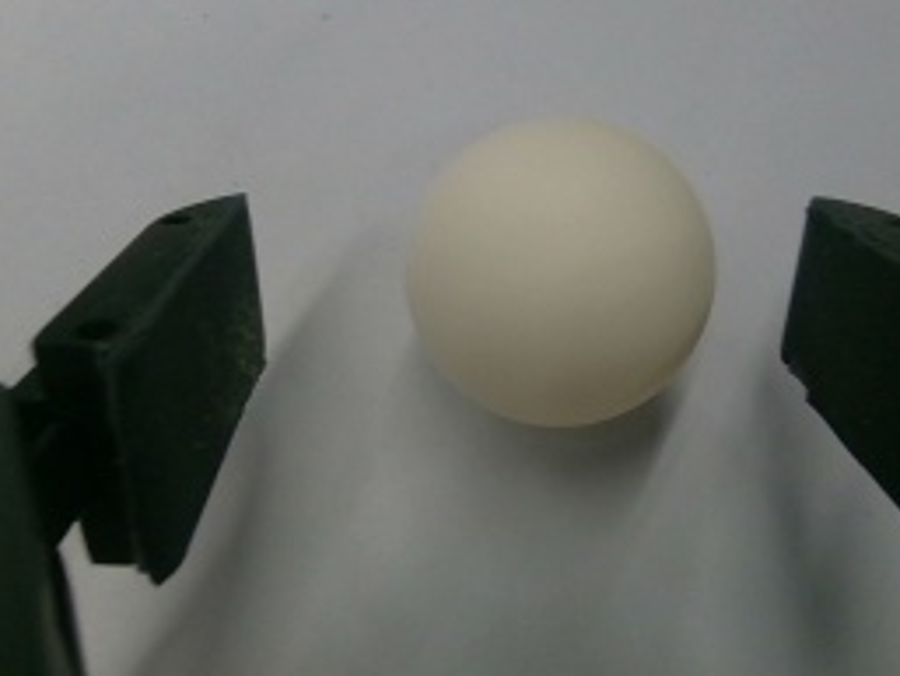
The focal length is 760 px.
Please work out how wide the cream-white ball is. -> Around 3.7 cm.
